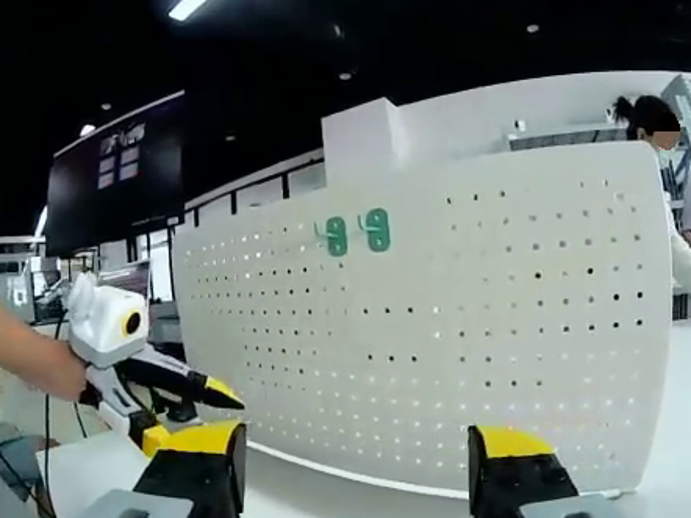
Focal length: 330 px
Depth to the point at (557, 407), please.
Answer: 0.25 m.
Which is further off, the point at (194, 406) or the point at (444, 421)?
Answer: The point at (194, 406).
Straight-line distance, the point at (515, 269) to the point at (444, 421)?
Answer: 0.17 m.
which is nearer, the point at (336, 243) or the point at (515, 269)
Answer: The point at (515, 269).
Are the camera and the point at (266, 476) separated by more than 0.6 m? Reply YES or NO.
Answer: NO.
